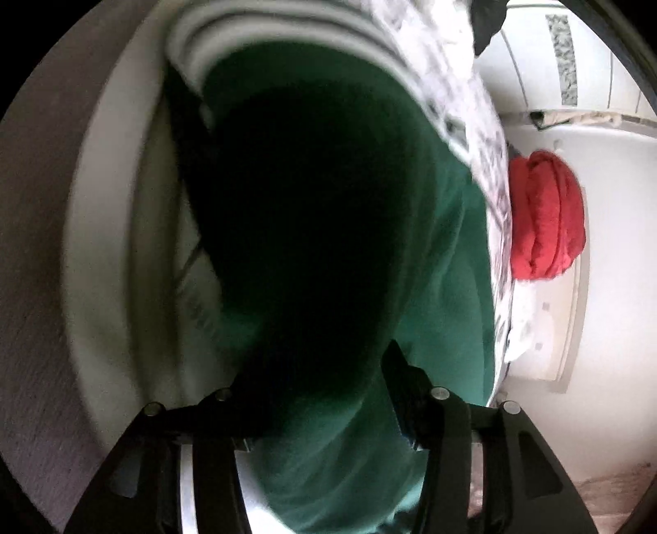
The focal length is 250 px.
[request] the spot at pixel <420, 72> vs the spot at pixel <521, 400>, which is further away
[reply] The spot at pixel <521, 400>
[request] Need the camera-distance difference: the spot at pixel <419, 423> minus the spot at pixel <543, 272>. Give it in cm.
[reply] -75.0 cm
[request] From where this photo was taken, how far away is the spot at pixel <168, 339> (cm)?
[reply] 8.8 cm
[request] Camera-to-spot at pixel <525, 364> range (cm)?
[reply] 121.2 cm
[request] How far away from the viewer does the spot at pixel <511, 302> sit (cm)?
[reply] 96.4 cm
